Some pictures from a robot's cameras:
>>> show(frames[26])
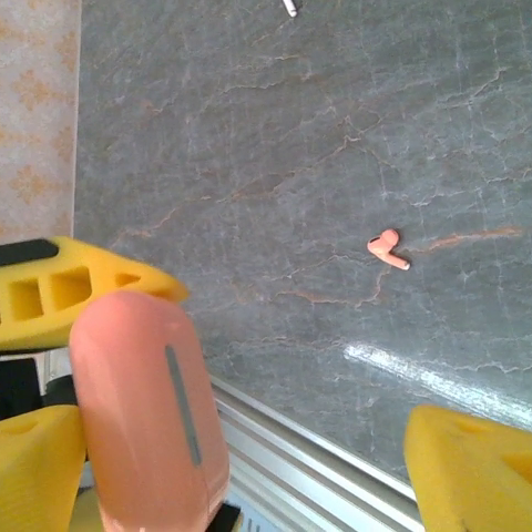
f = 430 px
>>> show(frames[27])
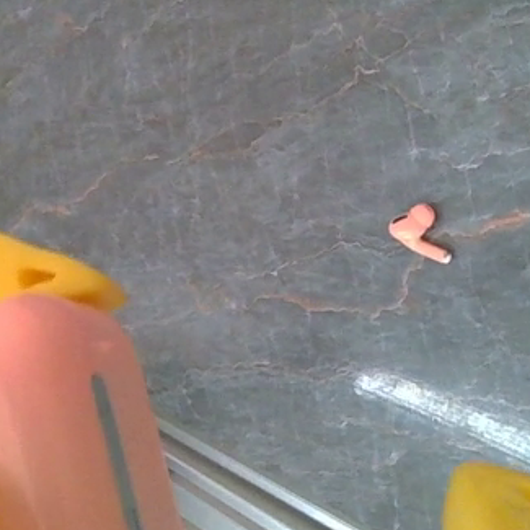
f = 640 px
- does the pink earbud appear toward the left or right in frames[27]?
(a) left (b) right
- b
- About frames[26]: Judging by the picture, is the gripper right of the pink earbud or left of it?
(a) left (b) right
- a
